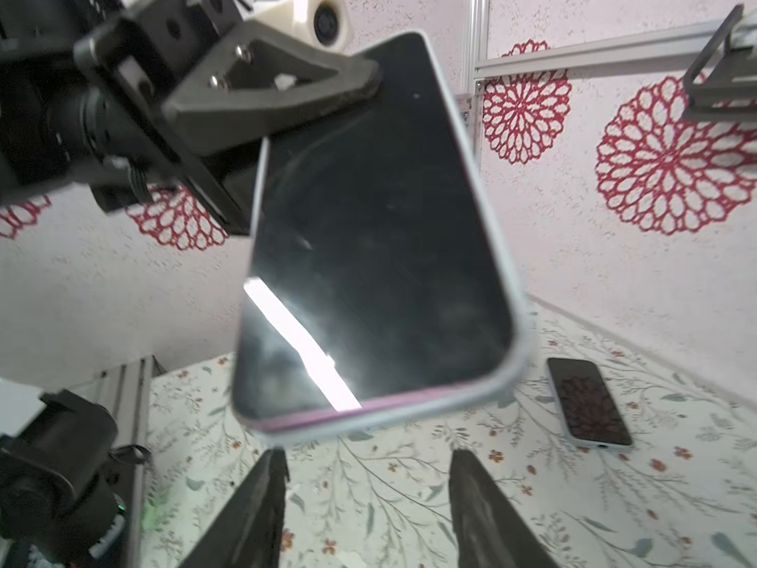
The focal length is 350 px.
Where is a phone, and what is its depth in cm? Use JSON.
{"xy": [594, 425], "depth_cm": 42.8}
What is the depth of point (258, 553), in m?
0.074
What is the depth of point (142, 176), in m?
0.186
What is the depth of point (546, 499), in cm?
36.7
